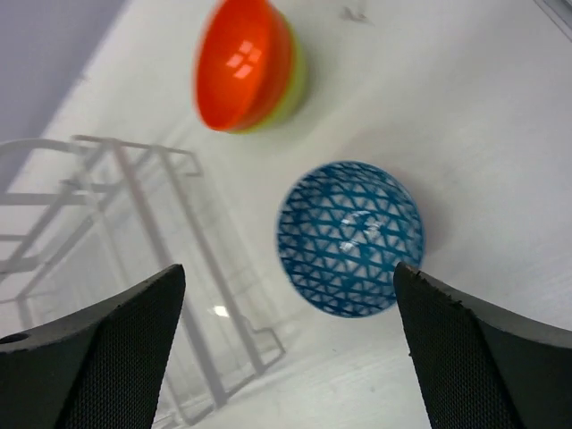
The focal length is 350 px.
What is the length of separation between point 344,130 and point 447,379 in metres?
0.26

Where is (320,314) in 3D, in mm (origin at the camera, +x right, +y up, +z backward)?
(26, -91, -341)

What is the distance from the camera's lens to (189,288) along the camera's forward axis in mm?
429

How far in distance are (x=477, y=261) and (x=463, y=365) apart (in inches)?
8.15

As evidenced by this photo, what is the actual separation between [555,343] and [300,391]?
1.081ft

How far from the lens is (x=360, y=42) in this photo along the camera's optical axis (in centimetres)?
31.4

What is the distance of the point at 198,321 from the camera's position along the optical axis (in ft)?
1.39

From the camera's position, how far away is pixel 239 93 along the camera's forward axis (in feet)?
1.09

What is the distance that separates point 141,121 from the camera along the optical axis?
0.47m

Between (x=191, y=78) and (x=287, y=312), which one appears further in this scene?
(x=191, y=78)

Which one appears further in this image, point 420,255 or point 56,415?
point 420,255

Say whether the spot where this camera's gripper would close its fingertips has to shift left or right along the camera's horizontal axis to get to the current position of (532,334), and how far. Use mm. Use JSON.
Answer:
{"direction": "right", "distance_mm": 52}

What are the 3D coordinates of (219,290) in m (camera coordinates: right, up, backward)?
(-0.085, -0.081, -0.406)

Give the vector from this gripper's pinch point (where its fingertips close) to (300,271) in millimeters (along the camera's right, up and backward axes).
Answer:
(8, -25, -146)

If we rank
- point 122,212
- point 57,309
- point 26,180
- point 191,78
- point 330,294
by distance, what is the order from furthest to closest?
1. point 26,180
2. point 57,309
3. point 122,212
4. point 191,78
5. point 330,294

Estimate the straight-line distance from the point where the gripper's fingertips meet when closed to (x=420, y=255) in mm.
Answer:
124

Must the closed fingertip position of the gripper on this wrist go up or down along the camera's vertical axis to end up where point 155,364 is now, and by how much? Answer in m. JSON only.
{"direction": "down", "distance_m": 0.030}

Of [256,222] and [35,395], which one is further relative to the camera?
[256,222]

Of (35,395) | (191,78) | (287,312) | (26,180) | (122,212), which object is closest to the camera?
(35,395)

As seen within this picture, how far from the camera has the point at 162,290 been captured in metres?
0.12

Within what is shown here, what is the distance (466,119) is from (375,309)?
0.16 meters

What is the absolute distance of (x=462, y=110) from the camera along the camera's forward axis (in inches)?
10.78

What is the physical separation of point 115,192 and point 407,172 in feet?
1.12

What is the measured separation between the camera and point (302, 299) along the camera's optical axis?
351 mm

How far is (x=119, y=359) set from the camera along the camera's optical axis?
0.302ft

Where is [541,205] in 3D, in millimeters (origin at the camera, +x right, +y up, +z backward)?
(178, 11, -249)

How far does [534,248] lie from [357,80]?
0.20 m
